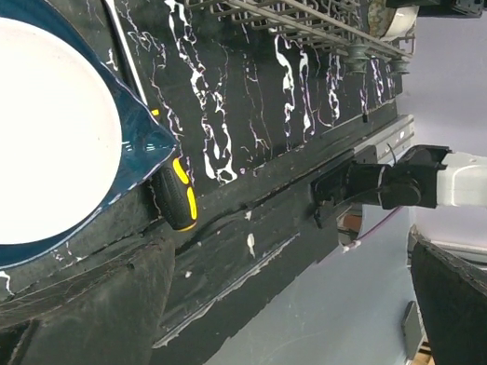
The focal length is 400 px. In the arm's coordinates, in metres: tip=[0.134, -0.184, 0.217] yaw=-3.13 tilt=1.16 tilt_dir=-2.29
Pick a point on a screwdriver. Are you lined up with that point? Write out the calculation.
Screwdriver: pixel (171, 184)
Where the gripper would land if lowered vertically: (81, 208)
Offset right in the image ~ 0.093 m
Offset up in the image ~ 0.004 m
Image right, in the arm's axes = (cos(yaw), sin(yaw)) = (cos(-3.13), sin(-3.13)) = (-1.000, -0.012)
Image up, in the arm's axes = (-sin(yaw), cos(yaw)) = (0.012, -1.000)
Move = offset right * image right + offset up * image up = 0.093 * (-1.000, -0.012) + 0.004 * (0.012, -1.000) = (-0.093, -0.005) m
Target = tip + move = (0.134, -0.184) + (-0.093, -0.005) = (0.041, -0.189) m
Distance to move = sqrt((-0.093)**2 + (-0.005)**2) = 0.093 m
Lined up (within 0.02 m)? 0.093 >= 0.02, so no
